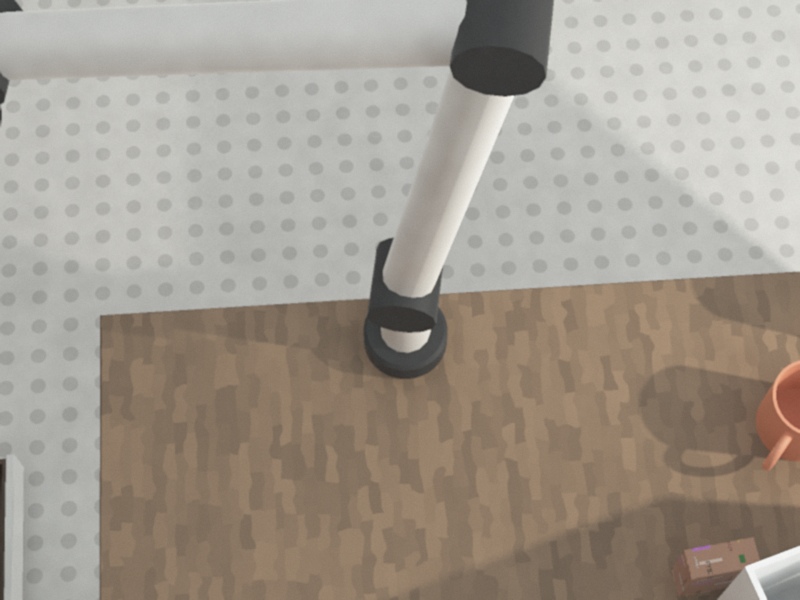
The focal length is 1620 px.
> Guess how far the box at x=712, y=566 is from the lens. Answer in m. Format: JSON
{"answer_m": 1.58}
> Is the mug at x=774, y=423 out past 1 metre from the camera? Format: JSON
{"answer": true}
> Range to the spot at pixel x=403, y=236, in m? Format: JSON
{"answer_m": 1.48}
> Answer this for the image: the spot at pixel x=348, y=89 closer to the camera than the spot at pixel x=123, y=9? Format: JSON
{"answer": false}
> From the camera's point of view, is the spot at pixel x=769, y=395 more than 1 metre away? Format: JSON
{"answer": true}
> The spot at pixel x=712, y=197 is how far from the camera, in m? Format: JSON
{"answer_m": 2.70}
